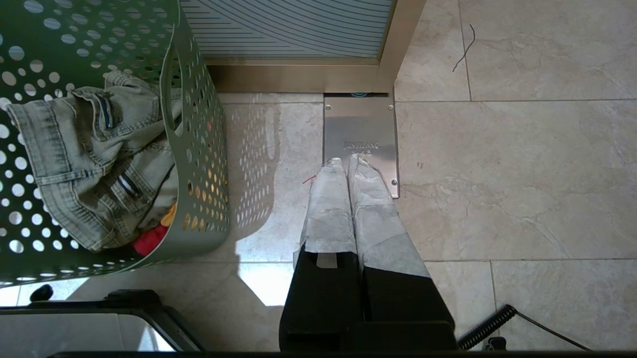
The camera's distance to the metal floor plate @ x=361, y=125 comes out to 27 inches.
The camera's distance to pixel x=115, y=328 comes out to 15 inches.
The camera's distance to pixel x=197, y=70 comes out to 18 inches.
